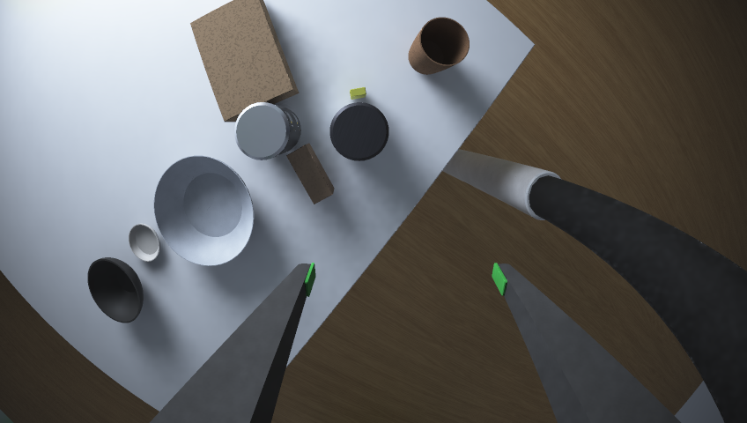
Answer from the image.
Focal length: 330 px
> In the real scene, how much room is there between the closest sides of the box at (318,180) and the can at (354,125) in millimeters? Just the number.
37
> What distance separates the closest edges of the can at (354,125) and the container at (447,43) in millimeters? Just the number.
92
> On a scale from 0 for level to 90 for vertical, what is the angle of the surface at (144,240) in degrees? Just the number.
0
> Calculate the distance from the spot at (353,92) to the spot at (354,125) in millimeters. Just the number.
76
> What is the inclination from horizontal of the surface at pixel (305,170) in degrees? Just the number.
0
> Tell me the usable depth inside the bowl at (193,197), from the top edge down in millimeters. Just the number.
48
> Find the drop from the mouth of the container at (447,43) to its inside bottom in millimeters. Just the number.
105
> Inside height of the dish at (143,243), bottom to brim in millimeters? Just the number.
13
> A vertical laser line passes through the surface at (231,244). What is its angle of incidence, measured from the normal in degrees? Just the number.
50
